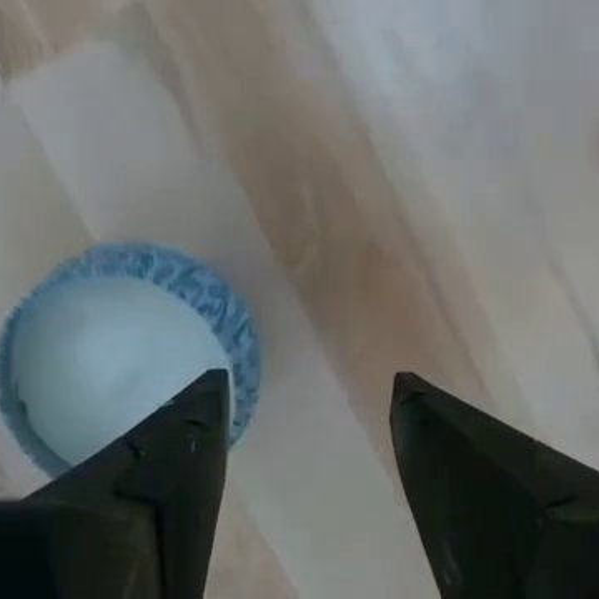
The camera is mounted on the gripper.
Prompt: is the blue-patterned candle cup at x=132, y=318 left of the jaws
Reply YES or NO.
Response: YES.

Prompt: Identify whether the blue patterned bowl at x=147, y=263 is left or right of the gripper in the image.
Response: left

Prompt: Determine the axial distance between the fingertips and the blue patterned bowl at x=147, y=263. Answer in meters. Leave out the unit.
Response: 0.022

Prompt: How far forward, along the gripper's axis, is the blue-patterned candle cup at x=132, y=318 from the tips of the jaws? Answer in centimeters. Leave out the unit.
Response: 1.5

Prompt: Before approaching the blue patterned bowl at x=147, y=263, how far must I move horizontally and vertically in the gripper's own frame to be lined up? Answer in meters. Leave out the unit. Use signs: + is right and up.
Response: (-0.036, 0.021)

